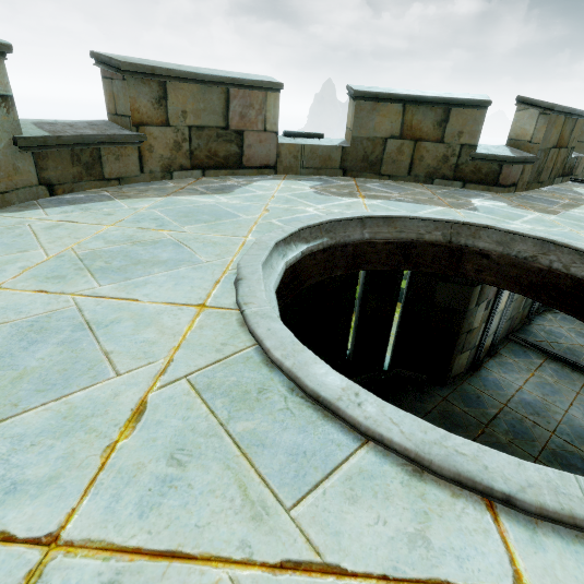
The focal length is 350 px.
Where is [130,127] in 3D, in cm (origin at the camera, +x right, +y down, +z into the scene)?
(-209, -215, 453)

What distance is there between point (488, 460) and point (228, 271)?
6.13 feet

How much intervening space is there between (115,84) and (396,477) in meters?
5.28

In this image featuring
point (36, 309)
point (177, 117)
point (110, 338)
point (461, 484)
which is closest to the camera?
point (461, 484)

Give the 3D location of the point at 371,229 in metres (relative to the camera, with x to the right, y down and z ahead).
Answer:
(0.91, -0.72, 3.92)

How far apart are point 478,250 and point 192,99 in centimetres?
433

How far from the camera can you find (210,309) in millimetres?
2033

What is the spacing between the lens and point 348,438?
1.30 meters

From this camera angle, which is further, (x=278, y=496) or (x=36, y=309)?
(x=36, y=309)

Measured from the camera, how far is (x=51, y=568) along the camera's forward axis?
3.03ft

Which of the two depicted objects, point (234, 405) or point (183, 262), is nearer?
point (234, 405)

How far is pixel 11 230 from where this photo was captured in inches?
116

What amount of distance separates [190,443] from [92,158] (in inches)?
165

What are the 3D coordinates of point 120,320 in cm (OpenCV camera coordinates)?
(-90, 14, 189)

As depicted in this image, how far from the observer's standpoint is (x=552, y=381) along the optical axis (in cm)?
840

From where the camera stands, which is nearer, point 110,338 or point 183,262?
point 110,338

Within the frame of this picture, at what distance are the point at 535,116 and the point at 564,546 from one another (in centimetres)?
703

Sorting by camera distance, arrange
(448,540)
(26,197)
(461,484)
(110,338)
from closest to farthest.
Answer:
(448,540) → (461,484) → (110,338) → (26,197)

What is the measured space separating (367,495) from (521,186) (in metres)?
6.86

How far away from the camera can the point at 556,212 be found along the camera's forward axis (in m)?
4.87

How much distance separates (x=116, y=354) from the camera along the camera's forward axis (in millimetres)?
1650

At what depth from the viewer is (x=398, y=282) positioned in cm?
722

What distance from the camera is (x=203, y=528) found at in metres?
1.01
